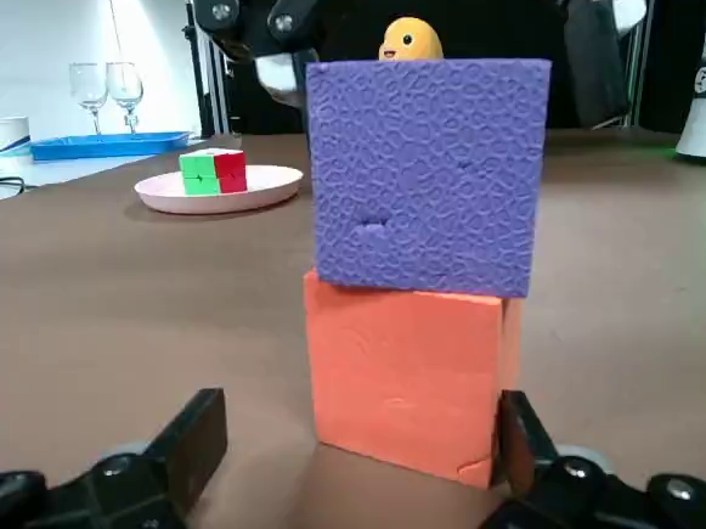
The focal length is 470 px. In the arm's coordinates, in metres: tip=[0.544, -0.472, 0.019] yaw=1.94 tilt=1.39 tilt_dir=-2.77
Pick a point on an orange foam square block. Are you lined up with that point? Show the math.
Orange foam square block: at (411, 367)
Spot straight below the gripper: (366, 396)
Error right in the picture ≈ 0.015 m
Error up in the picture ≈ -0.009 m, after correcting for the viewing angle (in raw pixels, the point is above the landing spot)
Picture right, in the arm's axes = (cos(yaw), sin(yaw)) = (cos(1.94), sin(1.94)) = (-0.361, 0.933)
Picture up, in the arm's axes = (-sin(yaw), cos(yaw)) = (-0.933, -0.361)
Move = error right × picture right + error up × picture up = 0.015 × (-0.361, 0.933) + (-0.009) × (-0.933, -0.361) = (0.003, 0.017) m
Target = tip + move = (0.544, -0.472) + (0.003, 0.017) = (0.547, -0.455) m
Distance to move = √(0.003² + 0.017²) = 0.017 m
Lined up (within 0.02 m)? 0.017 < 0.02, so yes
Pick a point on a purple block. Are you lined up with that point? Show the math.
Purple block: at (428, 146)
Spot straight below the gripper: (366, 396)
Error right in the picture ≈ 0.021 m
Error up in the picture ≈ -0.012 m, after correcting for the viewing angle (in raw pixels, the point is above the landing spot)
Picture right, in the arm's axes = (cos(yaw), sin(yaw)) = (cos(1.94), sin(1.94)) = (-0.361, 0.933)
Picture up, in the arm's axes = (-sin(yaw), cos(yaw)) = (-0.933, -0.361)
Move = error right × picture right + error up × picture up = 0.021 × (-0.361, 0.933) + (-0.012) × (-0.933, -0.361) = (0.004, 0.024) m
Target = tip + move = (0.544, -0.472) + (0.004, 0.024) = (0.548, -0.448) m
Distance to move = √(0.004² + 0.024²) = 0.024 m
Lined up (within 0.02 m)? 0.024 ≥ 0.02, so no
